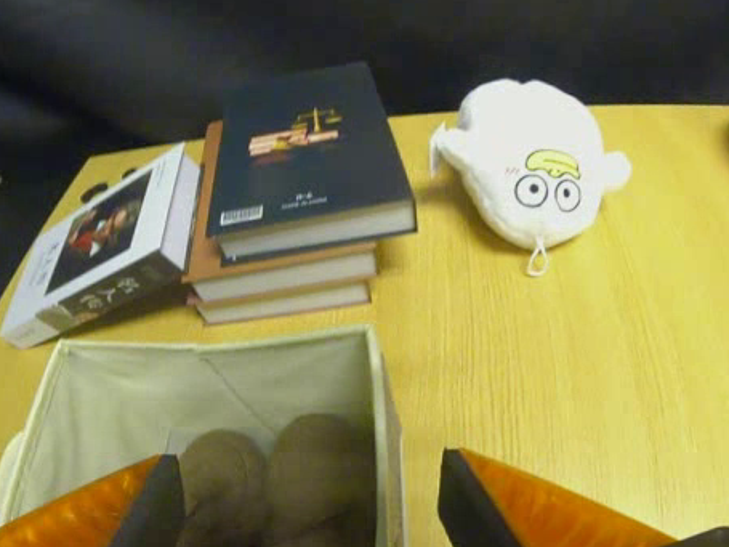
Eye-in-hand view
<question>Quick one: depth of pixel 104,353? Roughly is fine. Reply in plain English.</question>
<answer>The estimated depth of pixel 104,353 from the camera is 0.28 meters.</answer>
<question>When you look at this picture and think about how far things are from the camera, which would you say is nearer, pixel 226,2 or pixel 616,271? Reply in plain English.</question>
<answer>From the camera's viewpoint, the closer of pixel 226,2 and pixel 616,271 is pixel 616,271.</answer>
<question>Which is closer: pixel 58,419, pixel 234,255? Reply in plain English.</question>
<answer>Of the two, pixel 58,419 and pixel 234,255, the one nearest the camera is pixel 58,419.</answer>
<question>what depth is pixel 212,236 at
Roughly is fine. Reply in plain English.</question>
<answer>The distance from the camera to pixel 212,236 is 0.38 meters.</answer>
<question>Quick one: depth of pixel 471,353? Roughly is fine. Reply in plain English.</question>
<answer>In this image, the depth of pixel 471,353 is roughly 0.42 meters.</answer>
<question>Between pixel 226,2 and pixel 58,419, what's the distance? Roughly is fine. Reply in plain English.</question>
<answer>In the real scene, pixel 226,2 and pixel 58,419 are separated by 0.61 meters, point to point.</answer>
